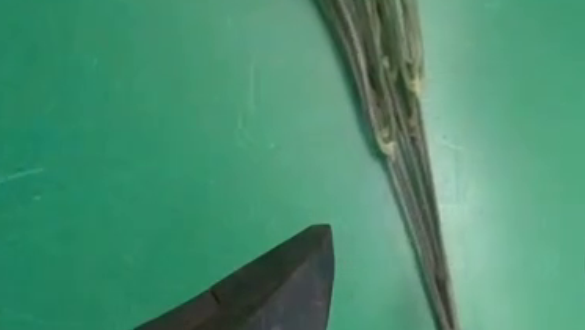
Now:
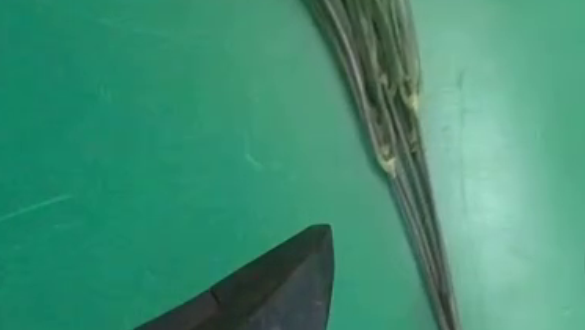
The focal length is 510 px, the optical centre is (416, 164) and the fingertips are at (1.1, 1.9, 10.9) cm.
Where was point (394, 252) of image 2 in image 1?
[389, 238]
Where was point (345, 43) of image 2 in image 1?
[349, 22]
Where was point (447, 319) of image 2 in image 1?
[444, 306]
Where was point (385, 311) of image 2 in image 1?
[380, 298]
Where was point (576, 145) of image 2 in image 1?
[564, 134]
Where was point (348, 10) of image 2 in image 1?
out of view
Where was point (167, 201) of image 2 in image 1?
[153, 176]
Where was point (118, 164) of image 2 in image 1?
[101, 135]
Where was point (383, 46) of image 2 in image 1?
[386, 27]
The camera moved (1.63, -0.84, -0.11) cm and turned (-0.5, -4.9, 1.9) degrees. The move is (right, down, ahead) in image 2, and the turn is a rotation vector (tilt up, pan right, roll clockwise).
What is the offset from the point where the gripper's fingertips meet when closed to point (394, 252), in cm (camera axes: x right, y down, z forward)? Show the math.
Match in image 1: (389, 238)
Lens distortion: small
With the camera's turn undone = (389, 238) rotated by (0.5, 4.9, -1.9) degrees = (435, 234)
Parallax in x = 435 - 394 = 41 px
Pixels from centre = 435 - 416 = 19 px
Depth = (focal length * move right - pixels from centre * move ahead) / parallax = (510 * 1.63 - 19 * (-0.11)) / 41 = (831.3 - (-2.09)) / 41 = 833.39 / 41 = 20.3 cm
Right of the camera = (x - centre x) * depth / focal length = (394 - 416) * 20.3 / 510 = -0.9 cm
Down from the camera = (y - centre y) * depth / focal length = (252 - 164) * 20.3 / 510 = 3.5 cm
Offset = (right, down, depth) - fingertips = (-0.9, 3.5, 20.3) - (1.1, 1.9, 10.9) = (-2.0, 1.6, 9.4) cm
Is that point where the fingertips would close? no
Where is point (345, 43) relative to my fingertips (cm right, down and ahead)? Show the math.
Match in image 1: (349, 22)
Lens distortion: small
With the camera's turn undone = (349, 22) rotated by (0.5, 4.9, -1.9) degrees = (388, 20)
Parallax in x = 388 - 345 = 43 px
Pixels from centre = 388 - 416 = -28 px
Depth = (focal length * move right - pixels from centre * move ahead) / parallax = (510 * 1.63 - (-28) * (-0.11)) / 43 = (831.3 - 3.08) / 43 = 828.22 / 43 = 19.3 cm
Right of the camera = (x - centre x) * depth / focal length = (345 - 416) * 19.3 / 510 = -2.7 cm
Down from the camera = (y - centre y) * depth / focal length = (43 - 164) * 19.3 / 510 = -4.6 cm
Offset = (right, down, depth) - fingertips = (-2.7, -4.6, 19.3) - (1.1, 1.9, 10.9) = (-3.8, -6.5, 8.4) cm
Is that point where the fingertips would close? no
